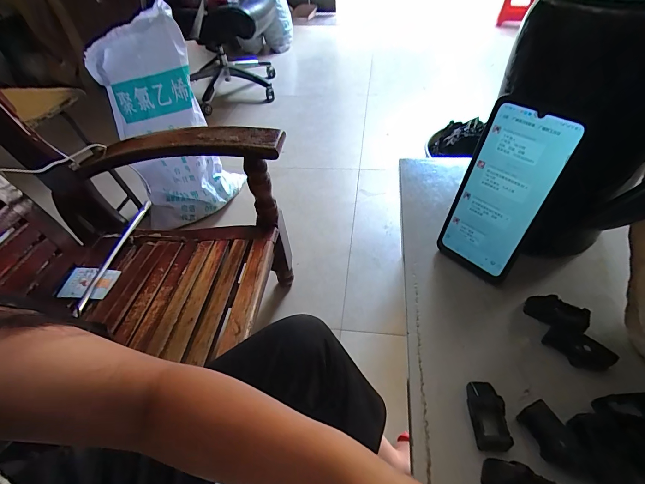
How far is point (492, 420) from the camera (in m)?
0.254
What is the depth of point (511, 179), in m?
0.320
